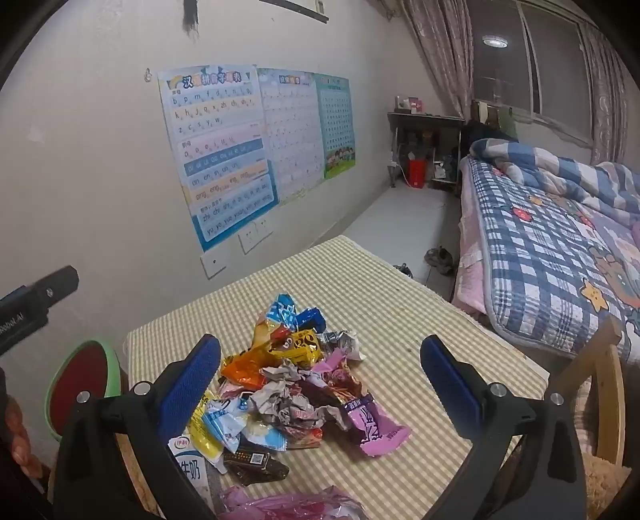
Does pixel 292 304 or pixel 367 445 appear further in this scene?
pixel 292 304

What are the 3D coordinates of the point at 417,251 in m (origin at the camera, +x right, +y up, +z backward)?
(0.563, 0.105, -1.344)

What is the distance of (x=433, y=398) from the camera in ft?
0.843

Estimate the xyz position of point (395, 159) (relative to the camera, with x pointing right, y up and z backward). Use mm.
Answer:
(726, 1076, -2149)

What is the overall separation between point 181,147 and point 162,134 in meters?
0.076

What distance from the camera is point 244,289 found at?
471 mm

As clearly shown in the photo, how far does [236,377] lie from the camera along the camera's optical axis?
257 millimetres

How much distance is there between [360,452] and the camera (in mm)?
218

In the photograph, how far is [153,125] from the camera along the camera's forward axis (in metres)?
0.457

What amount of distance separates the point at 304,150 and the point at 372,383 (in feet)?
3.415

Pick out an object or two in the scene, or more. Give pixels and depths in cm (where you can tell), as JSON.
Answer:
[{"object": "wooden chair", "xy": [600, 384]}, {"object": "checked tablecloth", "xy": [400, 320], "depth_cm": 37.3}, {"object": "pink plastic bag", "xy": [288, 504]}, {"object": "checked quilt", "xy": [560, 239]}, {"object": "white milk carton", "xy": [192, 468]}]

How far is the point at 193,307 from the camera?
1.445 feet

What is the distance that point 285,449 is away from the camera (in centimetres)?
20.1

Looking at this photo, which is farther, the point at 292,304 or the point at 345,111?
the point at 345,111

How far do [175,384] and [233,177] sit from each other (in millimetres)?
818

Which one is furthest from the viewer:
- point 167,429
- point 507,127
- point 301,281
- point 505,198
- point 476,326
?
point 507,127

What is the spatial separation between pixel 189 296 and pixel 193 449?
2.109 feet

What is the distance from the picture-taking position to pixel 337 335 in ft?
0.995
